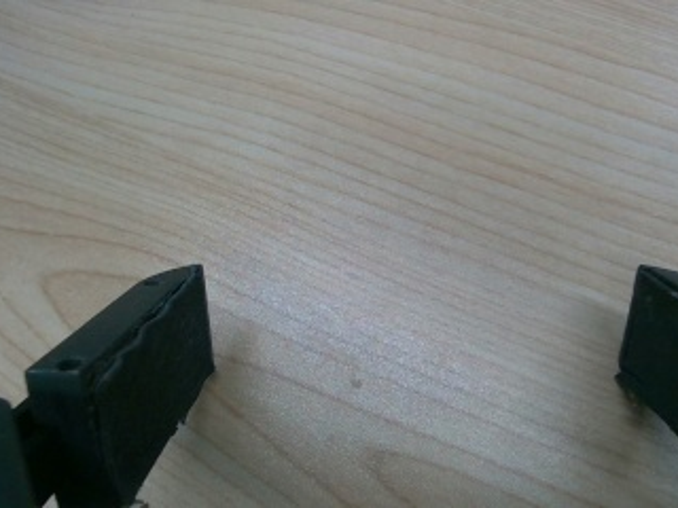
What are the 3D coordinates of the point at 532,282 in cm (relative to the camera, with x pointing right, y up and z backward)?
(4.4, -0.6, -10.1)

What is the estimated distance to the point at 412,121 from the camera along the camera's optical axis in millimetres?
124

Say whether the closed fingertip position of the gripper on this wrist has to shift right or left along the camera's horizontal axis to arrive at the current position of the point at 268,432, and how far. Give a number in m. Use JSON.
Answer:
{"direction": "left", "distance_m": 0.031}

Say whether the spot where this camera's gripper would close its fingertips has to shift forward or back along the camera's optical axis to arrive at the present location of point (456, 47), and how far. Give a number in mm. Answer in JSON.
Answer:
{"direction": "forward", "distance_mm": 23}

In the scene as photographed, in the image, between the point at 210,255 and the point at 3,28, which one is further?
the point at 3,28

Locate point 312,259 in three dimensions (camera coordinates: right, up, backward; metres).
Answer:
(-0.006, -0.001, -0.109)

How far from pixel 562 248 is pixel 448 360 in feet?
0.126

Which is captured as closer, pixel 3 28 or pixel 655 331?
pixel 655 331

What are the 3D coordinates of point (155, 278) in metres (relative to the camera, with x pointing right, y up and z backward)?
(-0.032, -0.004, -0.083)

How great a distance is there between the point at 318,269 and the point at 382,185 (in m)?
0.028

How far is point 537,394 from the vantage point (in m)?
0.090

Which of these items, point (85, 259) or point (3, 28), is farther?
point (3, 28)

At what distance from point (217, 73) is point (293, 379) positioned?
9.4 cm

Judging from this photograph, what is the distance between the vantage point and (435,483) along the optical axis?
3.36 inches

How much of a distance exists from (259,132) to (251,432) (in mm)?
77

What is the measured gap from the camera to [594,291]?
98 mm

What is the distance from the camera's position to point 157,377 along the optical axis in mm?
72

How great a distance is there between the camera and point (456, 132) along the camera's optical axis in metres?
0.121

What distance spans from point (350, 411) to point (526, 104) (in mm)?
93

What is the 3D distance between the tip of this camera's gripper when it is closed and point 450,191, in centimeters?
2.6

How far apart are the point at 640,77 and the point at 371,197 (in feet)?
0.282

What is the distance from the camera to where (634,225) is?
0.104 metres

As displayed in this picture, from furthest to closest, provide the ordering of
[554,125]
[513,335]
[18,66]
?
1. [18,66]
2. [554,125]
3. [513,335]

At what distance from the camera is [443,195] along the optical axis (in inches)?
4.43

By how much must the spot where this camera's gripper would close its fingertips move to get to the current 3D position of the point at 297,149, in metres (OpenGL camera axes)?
(-0.028, 0.036, -0.012)

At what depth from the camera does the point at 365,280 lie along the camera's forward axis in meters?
0.105

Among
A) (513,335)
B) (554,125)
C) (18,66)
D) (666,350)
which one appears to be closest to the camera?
(666,350)
